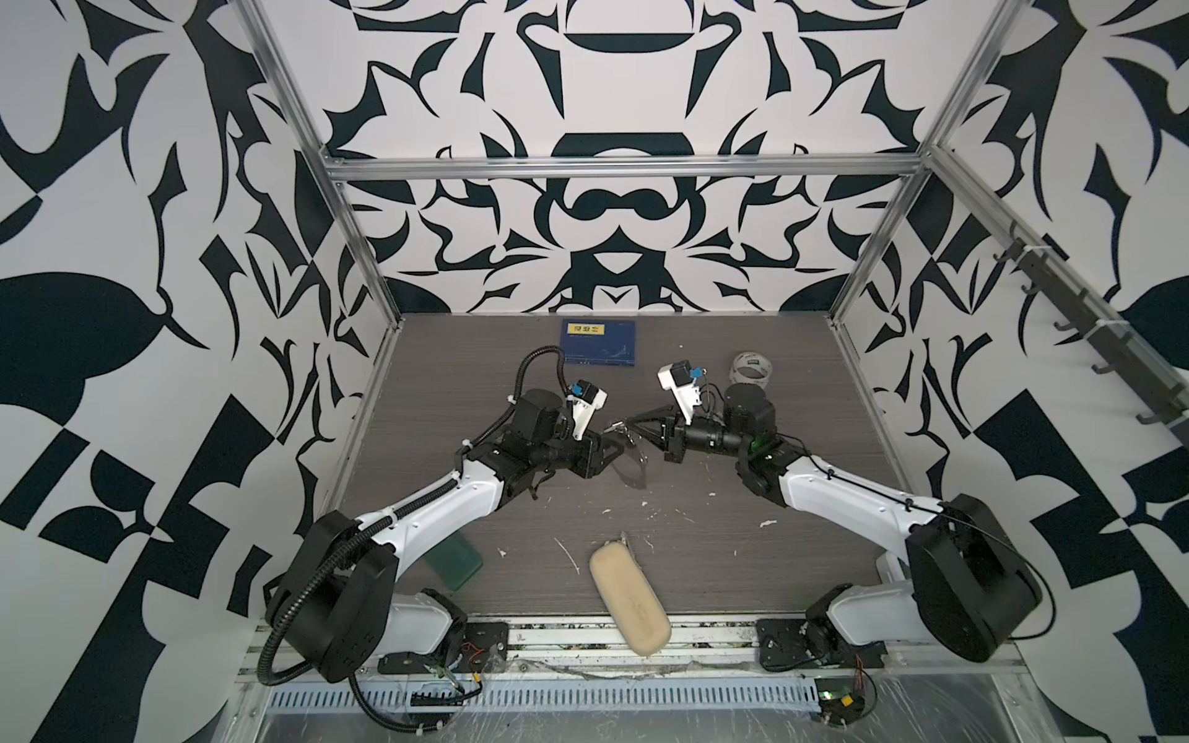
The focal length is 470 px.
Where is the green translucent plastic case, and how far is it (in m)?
(457, 561), 0.831 m
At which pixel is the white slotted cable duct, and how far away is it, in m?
(586, 693), 0.717 m
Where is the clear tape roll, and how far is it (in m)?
(745, 368), 1.122 m
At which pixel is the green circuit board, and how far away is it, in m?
(836, 697), 0.722 m
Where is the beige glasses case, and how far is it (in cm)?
(635, 599), 76.2 cm
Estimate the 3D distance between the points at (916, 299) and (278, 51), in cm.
127.9
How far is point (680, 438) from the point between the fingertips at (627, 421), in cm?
10.8
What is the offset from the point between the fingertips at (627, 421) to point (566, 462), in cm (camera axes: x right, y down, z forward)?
-9.7, 5.8, -4.3
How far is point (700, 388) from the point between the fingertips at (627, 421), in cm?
13.5
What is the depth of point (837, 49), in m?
0.805
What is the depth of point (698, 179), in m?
0.992
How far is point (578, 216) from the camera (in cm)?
105.2
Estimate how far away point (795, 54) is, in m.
0.808
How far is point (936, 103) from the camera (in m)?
0.880
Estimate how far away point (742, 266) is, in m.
1.175
